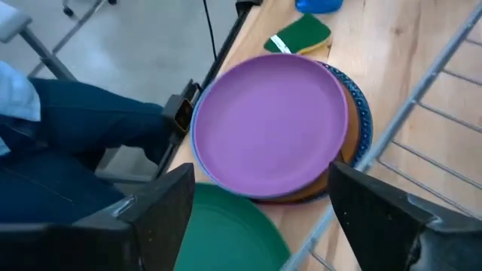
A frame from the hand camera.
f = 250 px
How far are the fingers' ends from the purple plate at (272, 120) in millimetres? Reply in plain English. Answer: 231mm.
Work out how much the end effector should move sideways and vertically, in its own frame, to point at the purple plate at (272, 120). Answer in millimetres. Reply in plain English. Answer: It's 34mm to the right and 43mm down in the gripper's frame.
